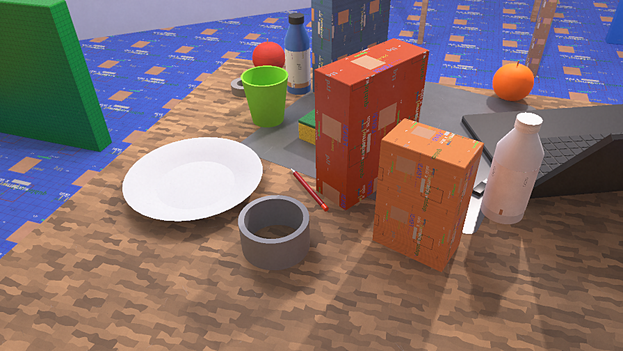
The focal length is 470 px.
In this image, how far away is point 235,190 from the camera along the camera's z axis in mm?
706

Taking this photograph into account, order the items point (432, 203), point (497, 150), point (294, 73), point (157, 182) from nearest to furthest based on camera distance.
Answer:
point (432, 203), point (497, 150), point (157, 182), point (294, 73)

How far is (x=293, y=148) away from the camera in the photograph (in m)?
0.806

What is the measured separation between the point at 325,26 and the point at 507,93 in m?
0.373

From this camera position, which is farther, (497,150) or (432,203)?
(497,150)

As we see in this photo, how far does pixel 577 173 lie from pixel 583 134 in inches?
10.25

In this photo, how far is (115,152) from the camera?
2060 millimetres

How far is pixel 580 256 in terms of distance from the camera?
0.598 m

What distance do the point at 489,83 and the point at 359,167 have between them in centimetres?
214.4

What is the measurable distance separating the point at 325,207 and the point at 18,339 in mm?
402

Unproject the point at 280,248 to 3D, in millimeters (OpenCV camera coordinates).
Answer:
(-38, 89, 567)

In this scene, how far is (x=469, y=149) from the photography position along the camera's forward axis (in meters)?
0.510

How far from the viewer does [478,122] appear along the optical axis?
0.842m

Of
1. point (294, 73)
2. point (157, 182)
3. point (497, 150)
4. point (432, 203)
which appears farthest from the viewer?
point (294, 73)

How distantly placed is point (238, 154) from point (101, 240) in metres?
0.246

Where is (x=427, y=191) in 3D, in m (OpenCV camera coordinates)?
(0.132, 0.019, 0.528)

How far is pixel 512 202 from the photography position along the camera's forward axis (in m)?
0.623

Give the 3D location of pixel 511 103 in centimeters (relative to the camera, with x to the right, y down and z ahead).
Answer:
(39.6, -14.2, 92.0)

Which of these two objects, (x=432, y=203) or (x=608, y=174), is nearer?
(x=432, y=203)

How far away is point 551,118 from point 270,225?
560 millimetres

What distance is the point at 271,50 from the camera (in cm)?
100.1

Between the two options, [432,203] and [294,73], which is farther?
[294,73]

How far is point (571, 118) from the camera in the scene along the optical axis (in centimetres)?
84.6
